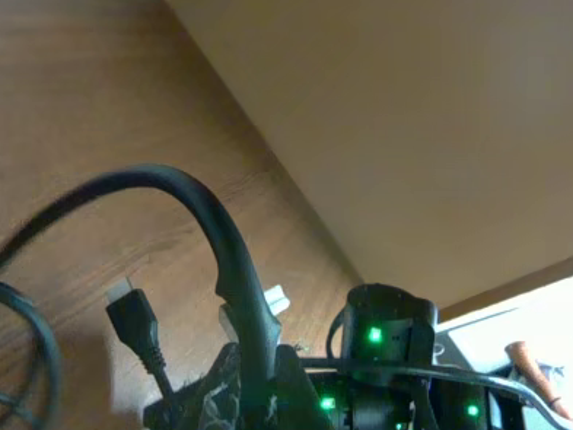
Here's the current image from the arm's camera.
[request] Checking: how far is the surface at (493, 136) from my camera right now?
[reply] Approx. 80.4 cm
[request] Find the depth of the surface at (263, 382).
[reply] Approx. 8.3 cm
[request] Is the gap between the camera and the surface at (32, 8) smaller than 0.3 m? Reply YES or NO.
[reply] NO
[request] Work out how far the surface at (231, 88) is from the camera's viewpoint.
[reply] Approx. 93.8 cm
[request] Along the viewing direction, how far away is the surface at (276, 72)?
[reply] Approx. 90.0 cm
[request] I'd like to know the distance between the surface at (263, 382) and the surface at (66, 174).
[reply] Approx. 48.3 cm
